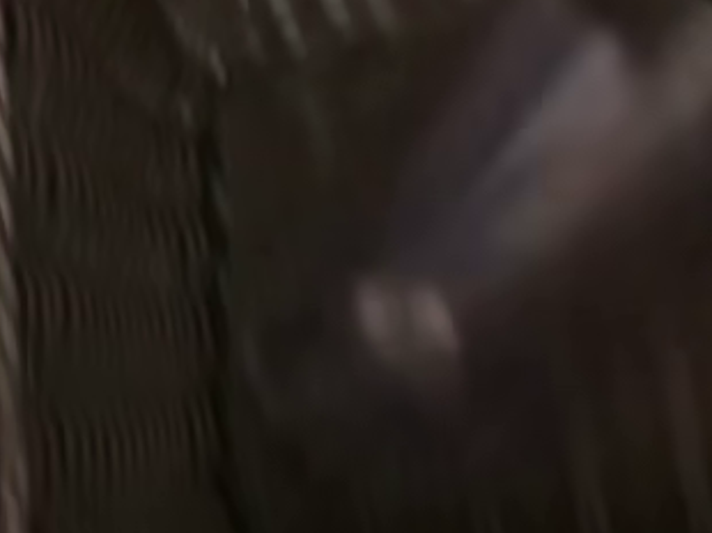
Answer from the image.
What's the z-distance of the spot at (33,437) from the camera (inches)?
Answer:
9.3
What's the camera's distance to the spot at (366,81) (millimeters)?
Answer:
316
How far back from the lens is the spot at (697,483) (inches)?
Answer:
11.6
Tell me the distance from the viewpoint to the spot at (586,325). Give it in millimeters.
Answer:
304
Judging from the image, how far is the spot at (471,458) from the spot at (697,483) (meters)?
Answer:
0.046
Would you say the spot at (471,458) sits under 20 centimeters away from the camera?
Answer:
No
